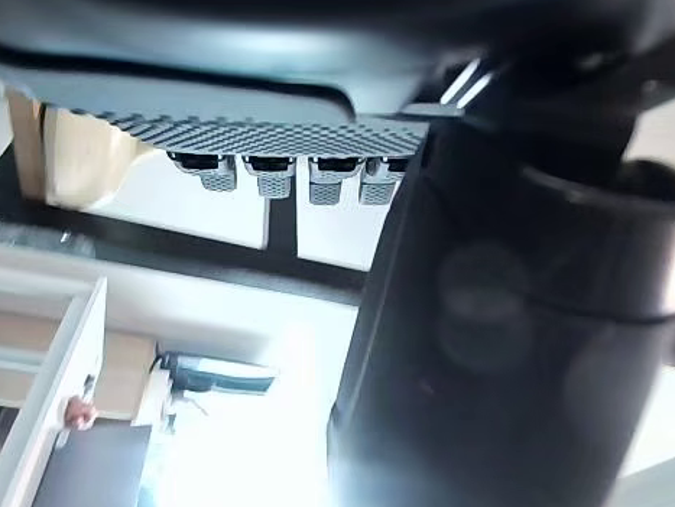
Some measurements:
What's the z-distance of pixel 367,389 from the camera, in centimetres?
6.6 centimetres

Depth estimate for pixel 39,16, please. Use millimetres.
43 millimetres

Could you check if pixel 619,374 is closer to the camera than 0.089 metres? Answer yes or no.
yes

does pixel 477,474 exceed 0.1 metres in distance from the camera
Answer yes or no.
no

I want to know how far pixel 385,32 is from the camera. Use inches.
1.7 inches

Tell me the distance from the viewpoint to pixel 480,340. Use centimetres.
5.4 centimetres

